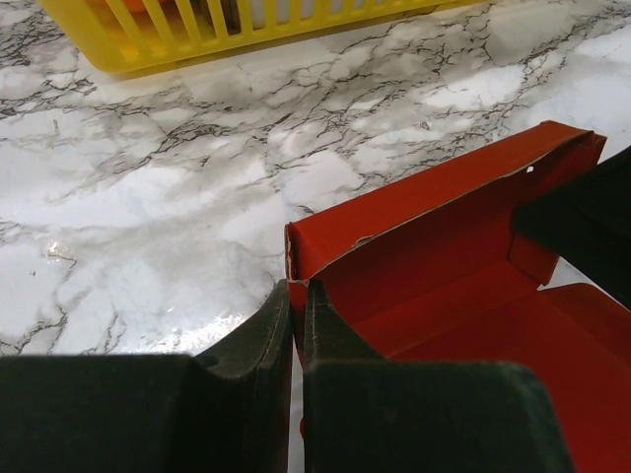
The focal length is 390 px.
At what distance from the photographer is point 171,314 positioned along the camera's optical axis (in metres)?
0.189

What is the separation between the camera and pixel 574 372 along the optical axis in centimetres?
16.8

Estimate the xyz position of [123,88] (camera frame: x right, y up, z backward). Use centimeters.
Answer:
(-11.3, 8.9, -22.3)

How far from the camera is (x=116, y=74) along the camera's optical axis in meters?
0.225

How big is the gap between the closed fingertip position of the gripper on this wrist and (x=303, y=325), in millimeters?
51

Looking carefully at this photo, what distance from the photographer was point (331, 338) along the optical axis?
0.089 metres

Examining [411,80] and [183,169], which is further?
[411,80]

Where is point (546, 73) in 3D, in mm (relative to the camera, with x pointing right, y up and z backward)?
(153, 112, -255)

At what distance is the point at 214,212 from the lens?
20.7 cm

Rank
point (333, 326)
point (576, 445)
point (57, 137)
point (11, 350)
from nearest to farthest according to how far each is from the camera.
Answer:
1. point (333, 326)
2. point (576, 445)
3. point (11, 350)
4. point (57, 137)

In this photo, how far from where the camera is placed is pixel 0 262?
189mm

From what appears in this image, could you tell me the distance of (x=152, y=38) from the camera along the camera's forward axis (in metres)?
0.202

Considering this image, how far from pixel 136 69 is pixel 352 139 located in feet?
0.420

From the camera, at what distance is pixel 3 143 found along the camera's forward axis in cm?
20.7

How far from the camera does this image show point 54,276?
7.46 inches

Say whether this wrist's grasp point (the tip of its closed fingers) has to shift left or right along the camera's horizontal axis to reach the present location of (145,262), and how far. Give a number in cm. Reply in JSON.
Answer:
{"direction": "left", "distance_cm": 8.1}

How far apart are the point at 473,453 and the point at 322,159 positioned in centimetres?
20.3

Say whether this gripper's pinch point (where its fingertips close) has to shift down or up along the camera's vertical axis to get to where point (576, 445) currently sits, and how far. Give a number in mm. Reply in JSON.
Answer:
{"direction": "down", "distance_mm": 62}

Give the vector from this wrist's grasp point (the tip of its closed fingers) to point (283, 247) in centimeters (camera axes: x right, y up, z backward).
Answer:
(-1.2, 1.5, -5.5)

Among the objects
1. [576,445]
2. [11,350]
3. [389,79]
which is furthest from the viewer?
[389,79]

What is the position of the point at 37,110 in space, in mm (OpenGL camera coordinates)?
(-157, 73, -214)

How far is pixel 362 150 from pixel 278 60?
3.10 inches

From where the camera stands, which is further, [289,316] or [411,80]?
[411,80]

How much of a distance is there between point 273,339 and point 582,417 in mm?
146

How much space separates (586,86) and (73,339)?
340 millimetres

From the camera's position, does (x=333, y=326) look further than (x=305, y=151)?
No

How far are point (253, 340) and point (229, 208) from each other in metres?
0.131
